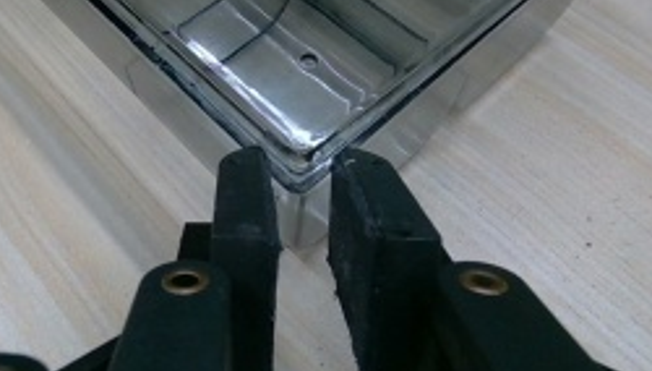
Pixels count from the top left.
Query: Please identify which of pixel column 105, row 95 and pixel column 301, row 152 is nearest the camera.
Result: Pixel column 301, row 152 is closest.
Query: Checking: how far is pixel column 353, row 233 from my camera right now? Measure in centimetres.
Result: Approximately 8.3 cm.
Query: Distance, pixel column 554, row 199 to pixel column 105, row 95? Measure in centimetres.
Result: My estimate is 13.0 cm.
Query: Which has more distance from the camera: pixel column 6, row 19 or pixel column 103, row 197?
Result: Looks like pixel column 6, row 19.
